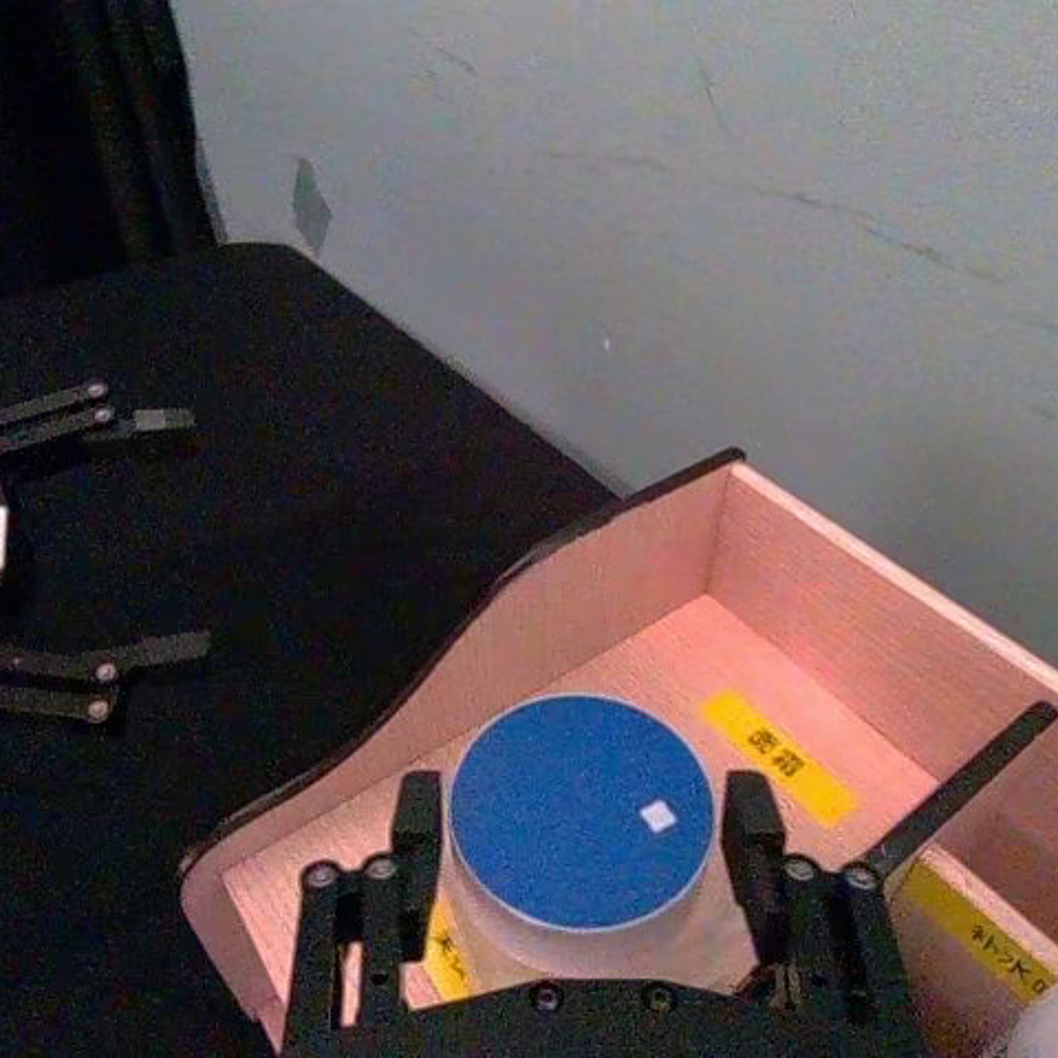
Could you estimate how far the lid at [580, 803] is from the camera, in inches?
Looking through the camera, the lid at [580, 803] is about 6.0 in away.
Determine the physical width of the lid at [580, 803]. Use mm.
The breadth of the lid at [580, 803] is about 46 mm.
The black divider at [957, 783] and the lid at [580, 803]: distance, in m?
In the real scene, the black divider at [957, 783] and the lid at [580, 803] are separated by 0.089 m, point to point.
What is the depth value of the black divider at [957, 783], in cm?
The black divider at [957, 783] appears at a camera distance of 18.5 cm.
